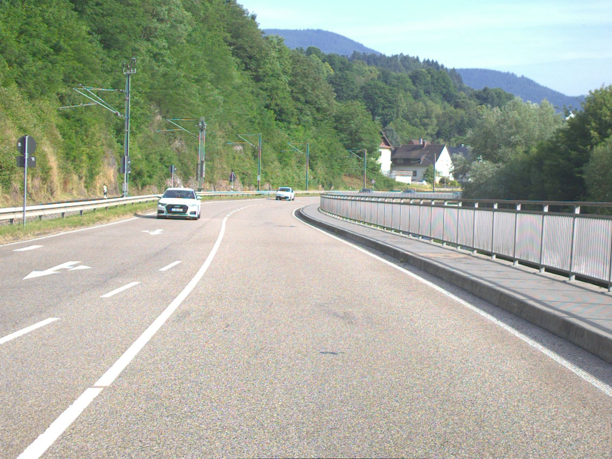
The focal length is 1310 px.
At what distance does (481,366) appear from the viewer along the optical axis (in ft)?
35.4

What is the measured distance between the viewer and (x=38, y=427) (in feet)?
26.0

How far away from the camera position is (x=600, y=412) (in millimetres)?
8649

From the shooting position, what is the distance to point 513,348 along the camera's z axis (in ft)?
39.3

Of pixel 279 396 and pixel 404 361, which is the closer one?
pixel 279 396

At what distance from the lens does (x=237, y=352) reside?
11450 millimetres

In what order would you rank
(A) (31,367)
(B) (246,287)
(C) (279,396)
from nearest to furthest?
(C) (279,396) < (A) (31,367) < (B) (246,287)

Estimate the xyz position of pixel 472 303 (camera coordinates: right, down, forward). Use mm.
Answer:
(2078, 913, 16353)

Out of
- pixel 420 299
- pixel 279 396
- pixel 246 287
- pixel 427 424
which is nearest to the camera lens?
pixel 427 424

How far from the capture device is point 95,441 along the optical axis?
7558 mm

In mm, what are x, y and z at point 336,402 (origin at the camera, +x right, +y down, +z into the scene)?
(208, 1176, 8986)

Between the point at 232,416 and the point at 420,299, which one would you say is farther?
the point at 420,299

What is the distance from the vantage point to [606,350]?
11798 mm

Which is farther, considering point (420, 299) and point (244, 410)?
point (420, 299)

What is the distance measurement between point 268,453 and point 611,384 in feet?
11.9

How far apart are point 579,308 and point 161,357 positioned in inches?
192

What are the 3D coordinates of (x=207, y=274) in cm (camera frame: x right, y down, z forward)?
(-155, 71, 2064)

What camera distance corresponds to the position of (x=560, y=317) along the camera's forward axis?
14.2 metres

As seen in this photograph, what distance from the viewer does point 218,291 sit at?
1762 centimetres

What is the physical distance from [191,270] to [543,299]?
774 cm

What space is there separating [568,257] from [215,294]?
21.7ft

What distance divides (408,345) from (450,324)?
6.26 ft

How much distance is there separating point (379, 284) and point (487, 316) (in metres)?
4.55
